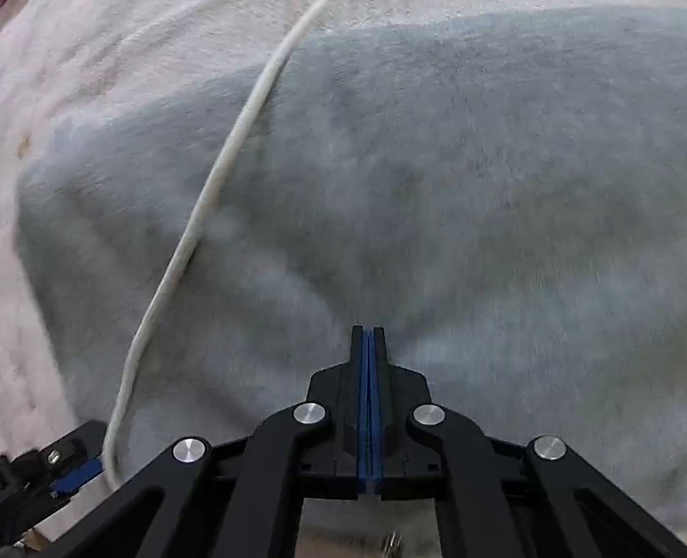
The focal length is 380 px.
Find the depth of the point at (370, 400).

About 3.5 in

Using depth, how far is the hoodie at pixel (490, 187) from the point at (111, 365)?

About 7.3 in

In this picture, how far from the camera is the hoodie at pixel (490, 187)?

About 4.7 in

From where this photo was taken, how far away is the drawstring at pixel (216, 187)?

About 5.6 in

